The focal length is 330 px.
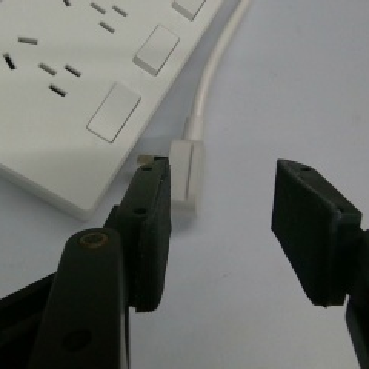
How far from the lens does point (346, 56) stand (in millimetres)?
262

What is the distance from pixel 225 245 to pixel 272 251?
0.108 feet

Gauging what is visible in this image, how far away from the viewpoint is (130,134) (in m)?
0.162

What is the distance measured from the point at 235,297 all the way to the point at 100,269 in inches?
5.57

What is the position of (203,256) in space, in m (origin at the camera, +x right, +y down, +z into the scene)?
(0.011, 0.041, 0.189)

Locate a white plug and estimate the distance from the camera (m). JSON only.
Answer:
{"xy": [189, 172], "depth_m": 0.158}

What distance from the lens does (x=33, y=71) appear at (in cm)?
15.4

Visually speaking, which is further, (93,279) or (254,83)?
(254,83)

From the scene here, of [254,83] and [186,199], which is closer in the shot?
[186,199]

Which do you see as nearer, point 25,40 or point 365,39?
point 25,40

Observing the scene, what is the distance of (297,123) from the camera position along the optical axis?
23.0 cm

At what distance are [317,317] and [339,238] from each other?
0.156 m

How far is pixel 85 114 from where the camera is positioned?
15.7 cm

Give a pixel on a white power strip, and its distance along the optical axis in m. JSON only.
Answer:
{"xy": [44, 85], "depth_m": 0.154}

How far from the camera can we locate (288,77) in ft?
0.773

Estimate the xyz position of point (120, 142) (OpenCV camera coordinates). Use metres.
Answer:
(-0.030, -0.020, 0.160)

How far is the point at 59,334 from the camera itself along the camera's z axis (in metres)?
0.052

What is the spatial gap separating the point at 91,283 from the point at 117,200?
0.118 metres

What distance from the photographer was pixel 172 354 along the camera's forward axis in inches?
6.81
